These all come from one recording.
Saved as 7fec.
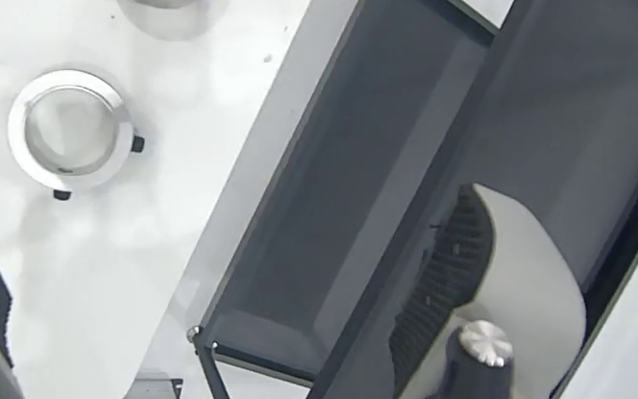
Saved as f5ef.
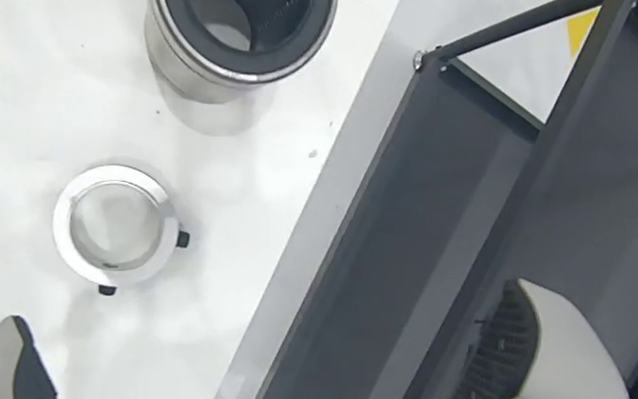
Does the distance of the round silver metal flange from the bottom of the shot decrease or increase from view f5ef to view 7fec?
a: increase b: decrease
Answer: a
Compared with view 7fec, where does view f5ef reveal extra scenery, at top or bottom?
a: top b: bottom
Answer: a
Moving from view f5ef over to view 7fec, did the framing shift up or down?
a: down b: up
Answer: a
